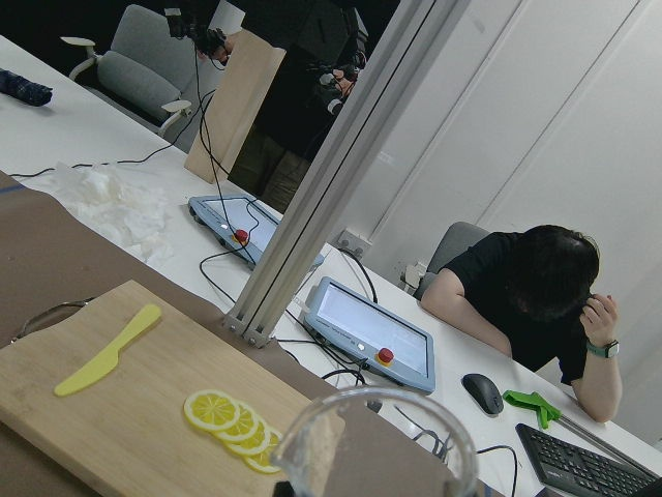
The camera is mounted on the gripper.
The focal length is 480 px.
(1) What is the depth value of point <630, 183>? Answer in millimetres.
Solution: Approx. 2254 millimetres.
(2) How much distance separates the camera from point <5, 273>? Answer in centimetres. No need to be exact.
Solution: Approx. 56 centimetres.
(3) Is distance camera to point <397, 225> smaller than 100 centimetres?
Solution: No.
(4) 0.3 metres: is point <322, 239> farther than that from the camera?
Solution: Yes.
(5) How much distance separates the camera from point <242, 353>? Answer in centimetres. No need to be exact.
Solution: Approx. 63 centimetres.
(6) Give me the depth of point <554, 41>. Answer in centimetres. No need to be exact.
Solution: Approx. 214 centimetres.
